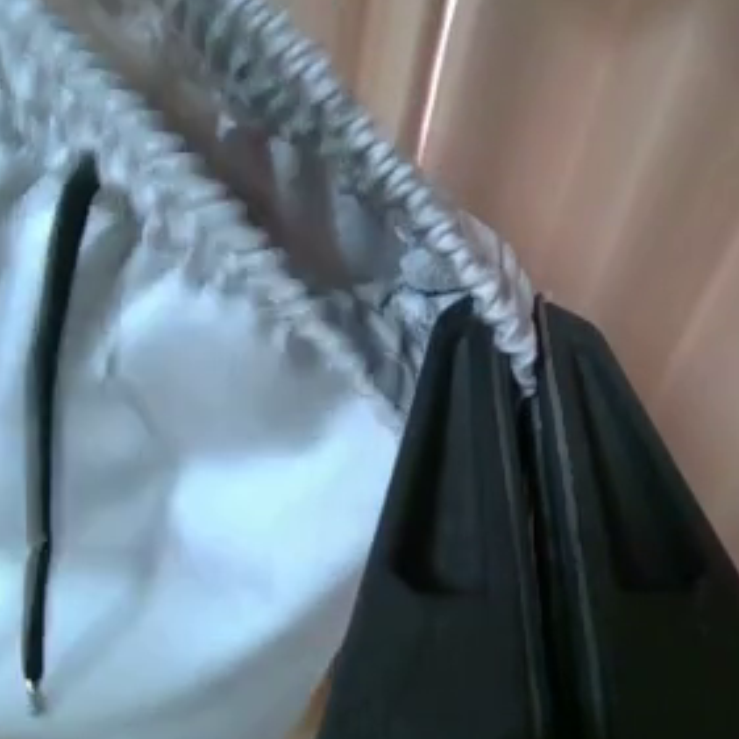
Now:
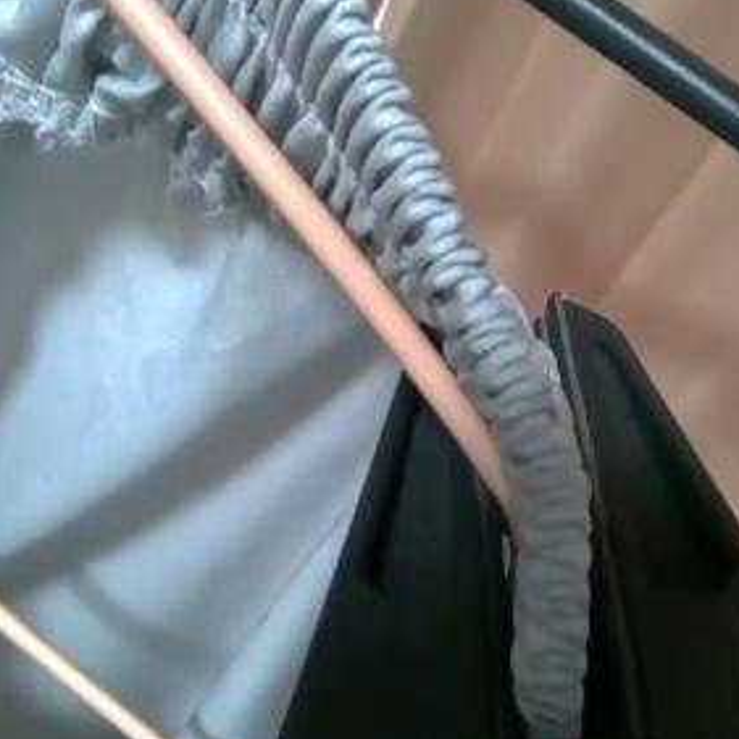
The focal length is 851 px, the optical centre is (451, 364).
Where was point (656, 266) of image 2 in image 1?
out of view
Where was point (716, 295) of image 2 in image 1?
out of view
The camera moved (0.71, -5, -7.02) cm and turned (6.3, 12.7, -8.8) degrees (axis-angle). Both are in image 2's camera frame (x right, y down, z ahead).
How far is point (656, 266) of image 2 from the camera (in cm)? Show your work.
In image 1: out of view, so can't triangulate
Depth ≈ 64.8 cm
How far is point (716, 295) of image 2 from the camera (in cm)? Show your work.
In image 1: out of view, so can't triangulate
Depth ≈ 64.0 cm
